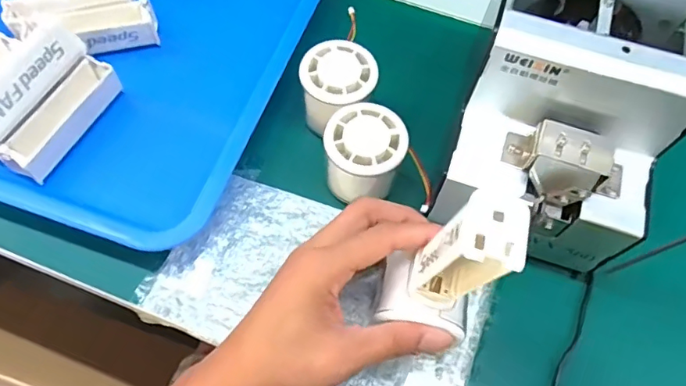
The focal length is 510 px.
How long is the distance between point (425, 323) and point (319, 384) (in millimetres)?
68

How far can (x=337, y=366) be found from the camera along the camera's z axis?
0.28 m

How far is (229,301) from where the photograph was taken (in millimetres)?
348

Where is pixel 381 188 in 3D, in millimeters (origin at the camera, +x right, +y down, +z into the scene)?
(29, -3, 387)

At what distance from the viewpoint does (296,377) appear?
275 mm

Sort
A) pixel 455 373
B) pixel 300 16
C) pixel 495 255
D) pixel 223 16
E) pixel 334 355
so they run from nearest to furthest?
pixel 495 255 → pixel 334 355 → pixel 455 373 → pixel 300 16 → pixel 223 16

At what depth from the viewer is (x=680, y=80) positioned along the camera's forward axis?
275mm

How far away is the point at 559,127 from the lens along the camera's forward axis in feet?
1.00

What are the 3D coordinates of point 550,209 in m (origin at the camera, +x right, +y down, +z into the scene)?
(0.130, 0.010, 0.317)

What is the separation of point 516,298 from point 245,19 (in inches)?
14.55

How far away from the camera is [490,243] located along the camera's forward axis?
21.3cm

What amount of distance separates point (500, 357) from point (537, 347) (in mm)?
28

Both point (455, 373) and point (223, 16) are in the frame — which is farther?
point (223, 16)

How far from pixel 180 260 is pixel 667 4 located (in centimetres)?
36.4

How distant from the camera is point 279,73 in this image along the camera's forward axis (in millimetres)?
404

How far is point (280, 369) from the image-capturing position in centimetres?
27.4

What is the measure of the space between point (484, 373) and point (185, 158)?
317 millimetres

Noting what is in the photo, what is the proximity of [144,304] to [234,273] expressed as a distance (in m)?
0.06

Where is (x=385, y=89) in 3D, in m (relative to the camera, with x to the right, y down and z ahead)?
(0.035, -0.085, 0.419)

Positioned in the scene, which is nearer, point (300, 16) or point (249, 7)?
point (300, 16)

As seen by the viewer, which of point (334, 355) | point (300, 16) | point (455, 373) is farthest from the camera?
point (300, 16)

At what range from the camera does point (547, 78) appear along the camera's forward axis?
0.29 meters
